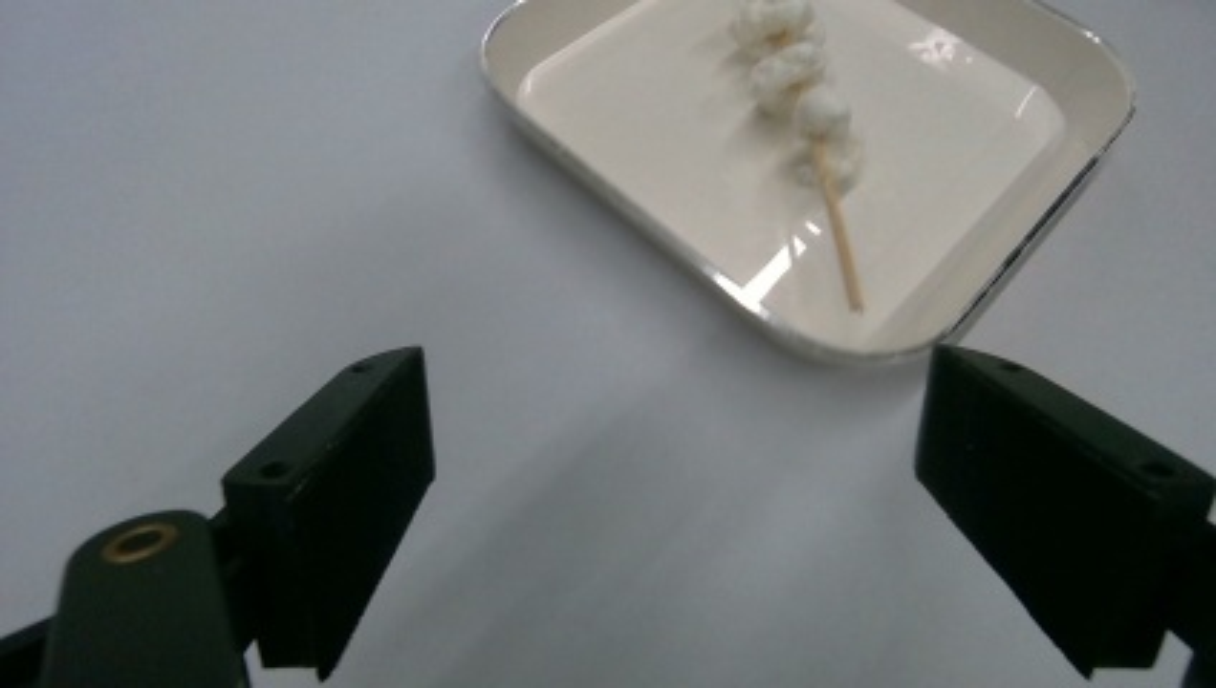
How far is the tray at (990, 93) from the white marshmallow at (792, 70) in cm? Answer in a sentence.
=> The vector from the tray at (990, 93) to the white marshmallow at (792, 70) has a length of 6.6cm.
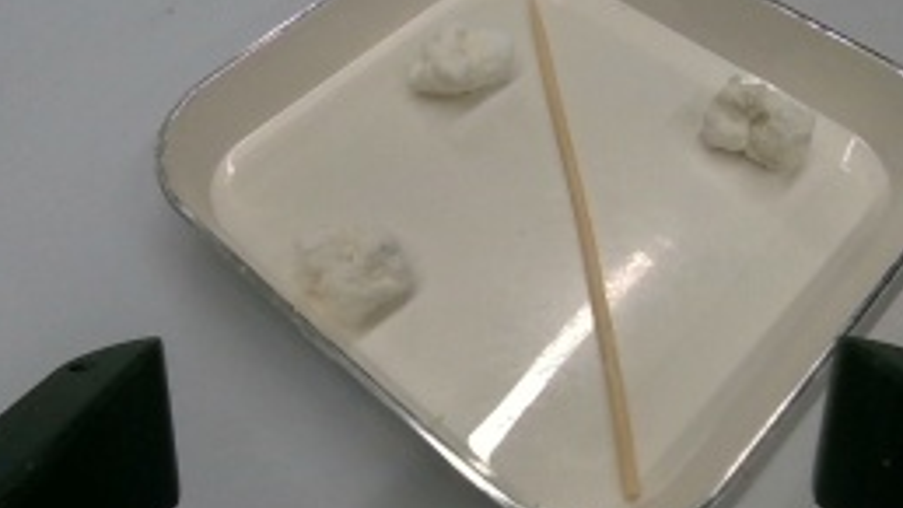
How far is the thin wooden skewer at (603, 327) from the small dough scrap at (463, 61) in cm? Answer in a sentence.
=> The vector from the thin wooden skewer at (603, 327) to the small dough scrap at (463, 61) has a length of 8.0cm.
